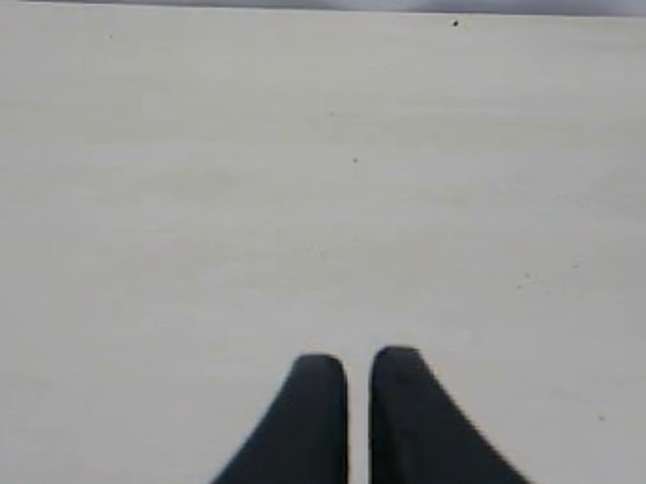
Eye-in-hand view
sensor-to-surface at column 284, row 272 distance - 45cm.
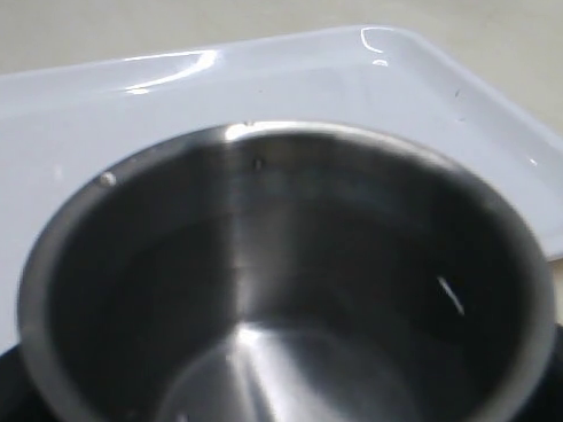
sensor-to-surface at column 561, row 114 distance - 28cm.
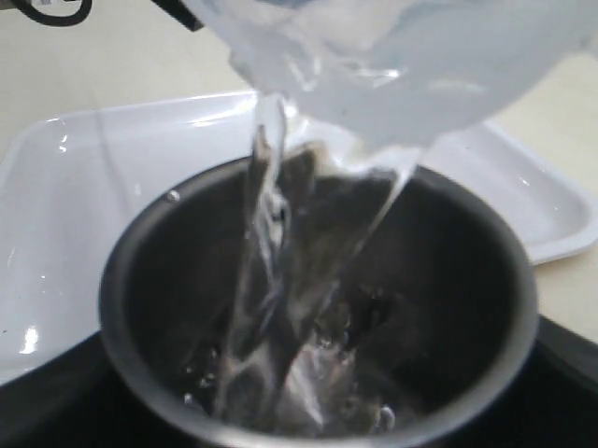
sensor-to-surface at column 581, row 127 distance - 29cm.
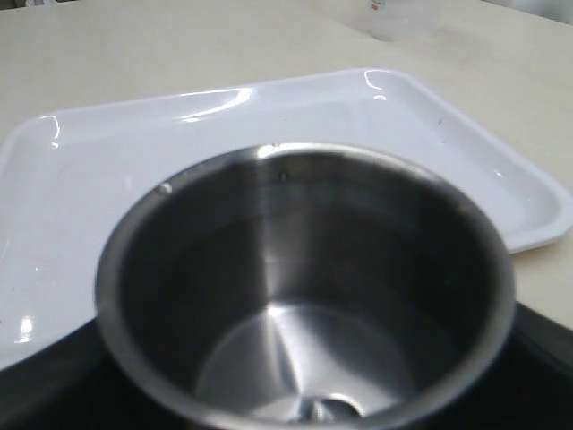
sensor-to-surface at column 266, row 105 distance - 31cm.
